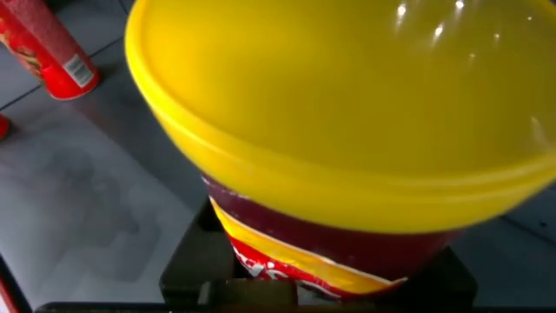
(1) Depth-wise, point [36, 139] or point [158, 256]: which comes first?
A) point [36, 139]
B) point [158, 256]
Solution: B) point [158, 256]
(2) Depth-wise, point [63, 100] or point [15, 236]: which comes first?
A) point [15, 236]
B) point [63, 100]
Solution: A) point [15, 236]
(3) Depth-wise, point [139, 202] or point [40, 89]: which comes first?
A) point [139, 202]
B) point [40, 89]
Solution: A) point [139, 202]
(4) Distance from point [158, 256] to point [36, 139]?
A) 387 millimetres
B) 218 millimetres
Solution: B) 218 millimetres
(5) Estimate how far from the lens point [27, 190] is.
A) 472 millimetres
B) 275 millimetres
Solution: B) 275 millimetres
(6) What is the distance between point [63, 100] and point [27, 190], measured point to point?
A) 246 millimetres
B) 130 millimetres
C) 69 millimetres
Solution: B) 130 millimetres
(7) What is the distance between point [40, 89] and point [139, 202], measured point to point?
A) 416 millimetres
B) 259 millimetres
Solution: B) 259 millimetres
